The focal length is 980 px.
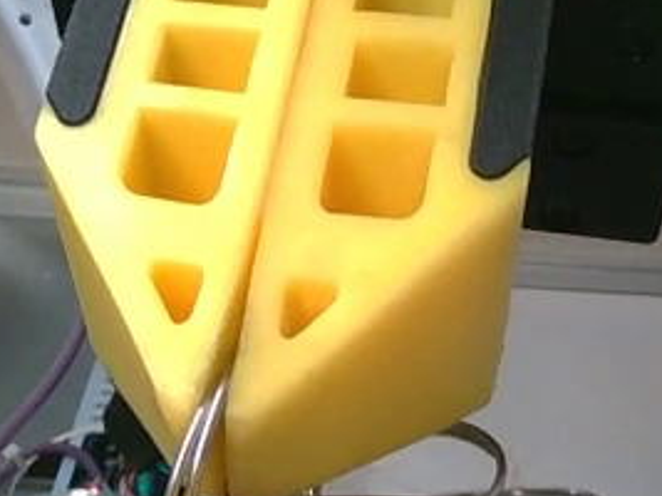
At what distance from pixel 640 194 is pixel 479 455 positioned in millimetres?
456

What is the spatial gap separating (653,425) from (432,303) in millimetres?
566

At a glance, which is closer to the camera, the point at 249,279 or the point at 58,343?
the point at 249,279

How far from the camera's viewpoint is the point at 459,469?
580mm

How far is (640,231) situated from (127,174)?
0.310 ft

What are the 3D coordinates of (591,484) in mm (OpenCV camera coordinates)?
(155, 141, 573)

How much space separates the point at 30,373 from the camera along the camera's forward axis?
24.77 inches

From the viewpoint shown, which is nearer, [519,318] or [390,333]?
[390,333]

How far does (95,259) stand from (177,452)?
2.0 cm

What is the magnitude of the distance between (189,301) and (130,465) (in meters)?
0.443

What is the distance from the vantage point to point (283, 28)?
0.103 m

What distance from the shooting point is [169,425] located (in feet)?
0.283

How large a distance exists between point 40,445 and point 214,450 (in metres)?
0.523

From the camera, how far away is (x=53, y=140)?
0.100m

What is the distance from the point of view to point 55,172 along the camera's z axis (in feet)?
0.322

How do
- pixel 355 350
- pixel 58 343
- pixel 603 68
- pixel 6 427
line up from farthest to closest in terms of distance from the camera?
pixel 58 343, pixel 6 427, pixel 603 68, pixel 355 350

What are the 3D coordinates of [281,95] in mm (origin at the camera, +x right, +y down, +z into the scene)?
(-5, -15, 99)

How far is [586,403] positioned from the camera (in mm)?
626

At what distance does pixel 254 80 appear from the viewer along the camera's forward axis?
10.0 centimetres

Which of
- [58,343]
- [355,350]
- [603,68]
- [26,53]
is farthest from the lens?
[58,343]

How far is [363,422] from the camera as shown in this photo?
0.310 feet

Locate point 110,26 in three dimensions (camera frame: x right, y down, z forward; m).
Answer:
(-0.024, -0.024, 0.106)

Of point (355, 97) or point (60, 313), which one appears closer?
point (355, 97)
